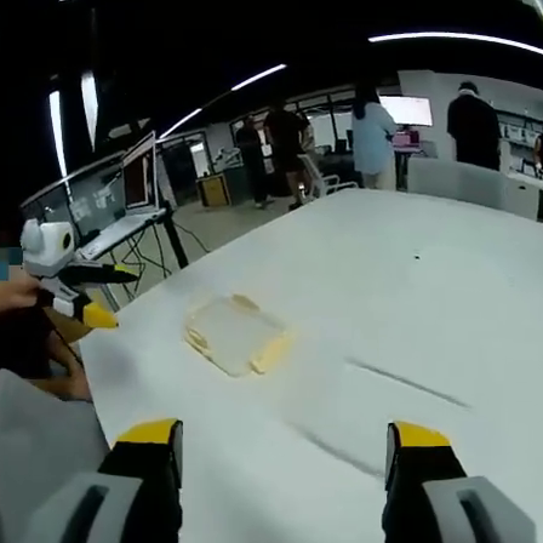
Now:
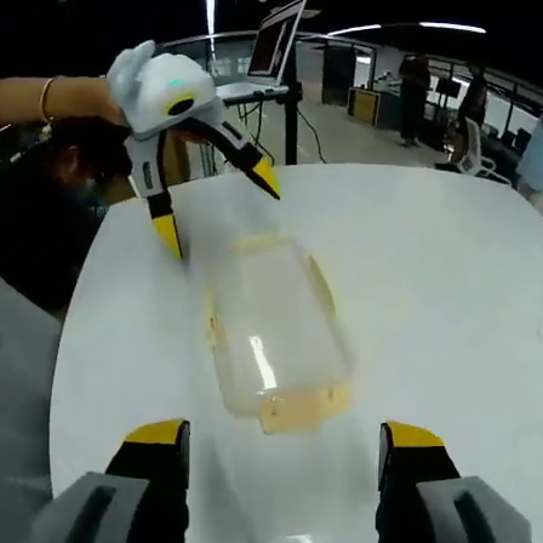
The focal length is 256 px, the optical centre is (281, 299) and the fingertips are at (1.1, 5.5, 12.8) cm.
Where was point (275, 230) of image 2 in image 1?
[208, 298]
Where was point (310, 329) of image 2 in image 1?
[253, 324]
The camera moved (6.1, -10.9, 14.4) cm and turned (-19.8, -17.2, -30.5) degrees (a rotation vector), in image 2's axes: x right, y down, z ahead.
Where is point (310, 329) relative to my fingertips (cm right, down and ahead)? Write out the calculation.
Same point in image 1: (253, 324)
Lens distortion: small
Without the rotation = (253, 324) rotated by (19.8, 17.2, 30.5) degrees = (343, 240)
Disparity in y = 240 - 329 = -89 px
Pixels from centre = 240 - 299 = -59 px
Depth = (focal length * move down - pixels from centre * move ahead) / disparity = (256 * (-10.9) - (-59) * 14.4) / (-89) = (-2790.4 - (-849.6)) / (-89) = -1940.8 / (-89) = 21.8 cm
Right of the camera = (x - centre x) * depth / focal length = (310 - 281) * 21.8 / 256 = 2.5 cm
Down from the camera = (y - centre y) * depth / focal length = (329 - 299) * 21.8 / 256 = 2.6 cm
Offset = (right, down, depth) - fingertips = (2.5, 2.6, 21.8) - (1.1, 5.5, 12.8) = (1.4, -2.9, 9.0) cm
Between the fingers? no
